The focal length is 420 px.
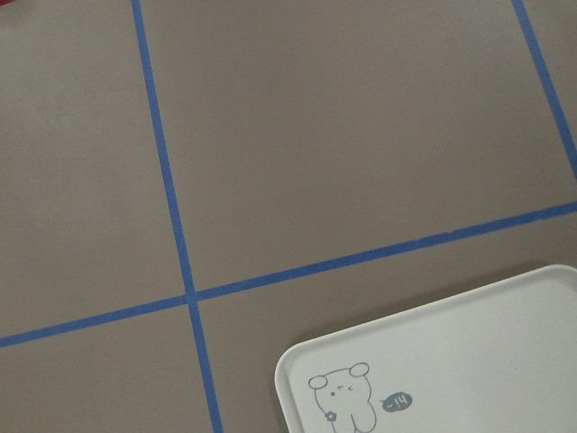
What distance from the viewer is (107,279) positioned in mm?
442

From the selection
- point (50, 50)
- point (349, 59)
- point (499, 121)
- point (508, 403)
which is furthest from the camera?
point (50, 50)

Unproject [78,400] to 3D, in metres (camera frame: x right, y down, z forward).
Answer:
(-0.215, 0.187, 0.428)

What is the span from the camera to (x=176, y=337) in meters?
0.425

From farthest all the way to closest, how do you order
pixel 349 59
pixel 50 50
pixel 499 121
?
1. pixel 50 50
2. pixel 349 59
3. pixel 499 121

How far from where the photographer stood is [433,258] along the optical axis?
407 millimetres

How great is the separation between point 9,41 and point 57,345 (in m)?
0.360

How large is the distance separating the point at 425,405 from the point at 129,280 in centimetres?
31.8

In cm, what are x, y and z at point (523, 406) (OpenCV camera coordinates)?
(21.3, 17.0, 37.8)

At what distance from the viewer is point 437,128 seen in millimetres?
424

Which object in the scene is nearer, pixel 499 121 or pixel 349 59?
pixel 499 121

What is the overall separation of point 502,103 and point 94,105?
0.436 meters

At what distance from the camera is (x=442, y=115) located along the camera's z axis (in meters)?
0.425

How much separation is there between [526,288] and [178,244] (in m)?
0.342

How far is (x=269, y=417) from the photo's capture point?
15.94 inches

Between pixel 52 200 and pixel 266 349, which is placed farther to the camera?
pixel 52 200

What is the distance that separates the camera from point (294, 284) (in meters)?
0.419

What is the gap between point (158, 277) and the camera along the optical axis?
1.431 ft

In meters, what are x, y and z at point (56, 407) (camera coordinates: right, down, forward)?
(-0.240, 0.194, 0.430)

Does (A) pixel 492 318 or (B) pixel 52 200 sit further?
(B) pixel 52 200

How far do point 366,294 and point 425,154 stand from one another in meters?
0.152

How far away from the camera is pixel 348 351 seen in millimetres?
402

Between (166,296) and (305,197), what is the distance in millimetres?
176
